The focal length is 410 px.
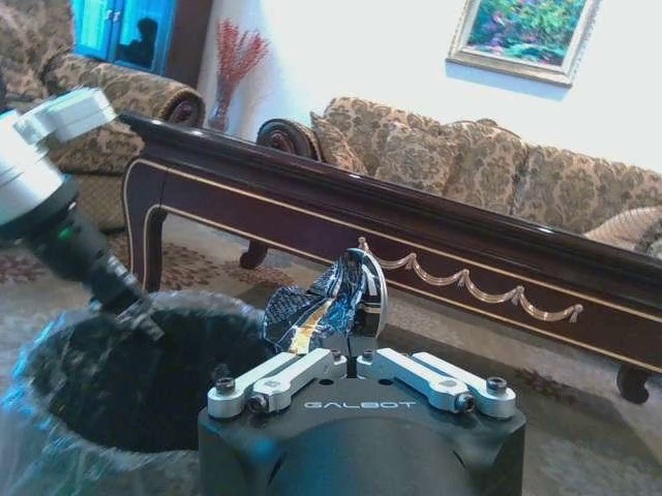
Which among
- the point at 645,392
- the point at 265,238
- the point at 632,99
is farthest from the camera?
the point at 632,99

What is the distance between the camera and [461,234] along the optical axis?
815 millimetres

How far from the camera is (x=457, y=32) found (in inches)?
104.71

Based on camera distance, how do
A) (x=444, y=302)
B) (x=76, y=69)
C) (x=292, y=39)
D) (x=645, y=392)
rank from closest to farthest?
(x=444, y=302) → (x=645, y=392) → (x=76, y=69) → (x=292, y=39)

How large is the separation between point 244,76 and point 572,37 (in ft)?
7.316

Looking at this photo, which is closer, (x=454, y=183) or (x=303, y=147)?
(x=303, y=147)

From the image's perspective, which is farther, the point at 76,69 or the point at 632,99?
the point at 632,99

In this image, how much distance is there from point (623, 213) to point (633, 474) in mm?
1614

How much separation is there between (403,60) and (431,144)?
0.774m

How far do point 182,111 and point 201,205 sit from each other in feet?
3.258

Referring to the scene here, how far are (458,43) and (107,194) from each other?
236.1 centimetres

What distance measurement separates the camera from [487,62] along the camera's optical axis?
2641mm

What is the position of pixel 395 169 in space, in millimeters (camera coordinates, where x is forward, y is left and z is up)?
(2401, -411, 477)

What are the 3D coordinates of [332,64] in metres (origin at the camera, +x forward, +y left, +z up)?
(2.901, -0.046, 1.338)

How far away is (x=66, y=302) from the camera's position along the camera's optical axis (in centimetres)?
105.5

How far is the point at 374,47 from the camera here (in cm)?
281.1

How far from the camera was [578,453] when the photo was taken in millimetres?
1005

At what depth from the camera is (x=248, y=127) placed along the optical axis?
3.125 m

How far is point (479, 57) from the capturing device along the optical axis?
104.33 inches

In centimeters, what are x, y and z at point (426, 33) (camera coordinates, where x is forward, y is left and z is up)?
(271.4, -67.8, 146.5)

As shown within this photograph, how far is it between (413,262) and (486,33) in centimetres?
243.4

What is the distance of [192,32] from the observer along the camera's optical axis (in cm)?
296.5

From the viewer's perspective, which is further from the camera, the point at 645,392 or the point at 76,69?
the point at 76,69
